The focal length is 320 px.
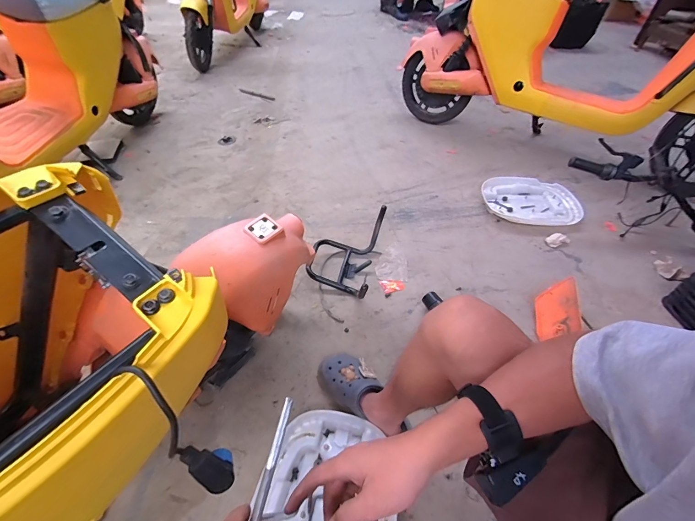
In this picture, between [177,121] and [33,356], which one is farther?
[177,121]

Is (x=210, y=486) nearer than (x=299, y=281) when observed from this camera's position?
Yes

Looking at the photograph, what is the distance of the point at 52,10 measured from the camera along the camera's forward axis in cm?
107.3

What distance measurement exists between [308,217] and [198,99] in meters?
1.34

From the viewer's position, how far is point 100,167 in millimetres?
1362

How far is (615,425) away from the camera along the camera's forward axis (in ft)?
0.96

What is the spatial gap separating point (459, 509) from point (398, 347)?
1.185ft

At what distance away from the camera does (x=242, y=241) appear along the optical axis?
0.59 meters

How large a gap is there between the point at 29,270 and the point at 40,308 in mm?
76

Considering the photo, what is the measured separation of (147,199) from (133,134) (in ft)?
2.03

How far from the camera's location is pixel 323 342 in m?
0.87

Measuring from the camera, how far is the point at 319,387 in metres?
0.80

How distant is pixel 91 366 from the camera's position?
563 mm

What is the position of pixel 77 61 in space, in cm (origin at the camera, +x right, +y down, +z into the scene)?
(-99.9, -73.6, 119.0)

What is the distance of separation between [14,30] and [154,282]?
1455 millimetres

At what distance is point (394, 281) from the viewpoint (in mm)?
1021

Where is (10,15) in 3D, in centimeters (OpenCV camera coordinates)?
(-110.9, -80.6, 105.7)

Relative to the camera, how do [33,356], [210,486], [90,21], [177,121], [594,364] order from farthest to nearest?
[177,121] > [90,21] > [33,356] > [210,486] > [594,364]

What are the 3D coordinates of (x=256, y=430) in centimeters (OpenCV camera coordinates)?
(-20.8, 38.6, 73.1)

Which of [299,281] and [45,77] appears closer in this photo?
[299,281]

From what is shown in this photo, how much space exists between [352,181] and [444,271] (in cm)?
58.7

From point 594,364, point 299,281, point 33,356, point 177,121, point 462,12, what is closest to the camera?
point 594,364

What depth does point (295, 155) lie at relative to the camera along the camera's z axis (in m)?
1.53
